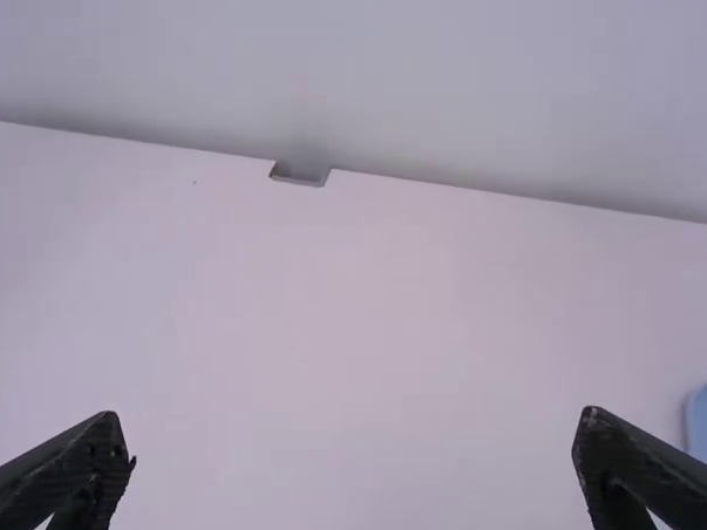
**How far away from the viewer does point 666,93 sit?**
15.0 inches.

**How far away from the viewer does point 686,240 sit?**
16.9 inches.

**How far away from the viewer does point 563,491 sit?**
12.1 inches.

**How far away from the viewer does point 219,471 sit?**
12.8 inches.

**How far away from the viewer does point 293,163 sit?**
21.6 inches.

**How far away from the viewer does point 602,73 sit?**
15.0 inches.

